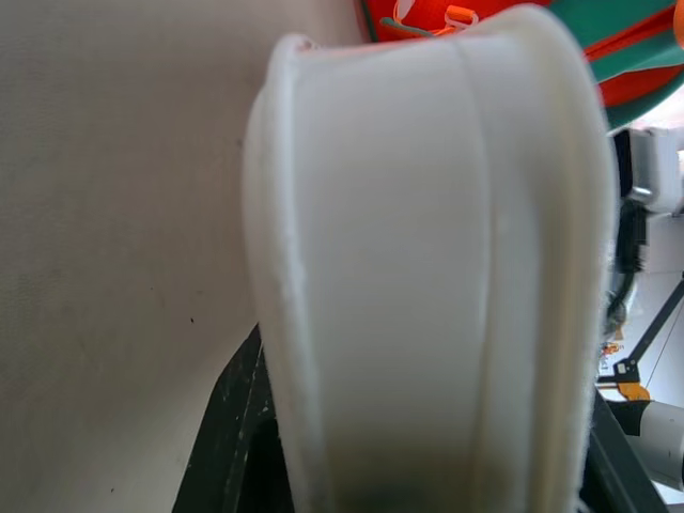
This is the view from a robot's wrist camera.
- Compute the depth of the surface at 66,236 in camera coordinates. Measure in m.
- 0.085 metres.
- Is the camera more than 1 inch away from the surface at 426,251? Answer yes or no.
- Yes.
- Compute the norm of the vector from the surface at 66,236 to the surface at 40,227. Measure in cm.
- 0.5 centimetres.
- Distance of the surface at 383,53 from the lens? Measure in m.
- 0.061 metres.
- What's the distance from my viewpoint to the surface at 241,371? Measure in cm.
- 7.0 centimetres.
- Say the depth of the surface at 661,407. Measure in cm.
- 36.5 centimetres.
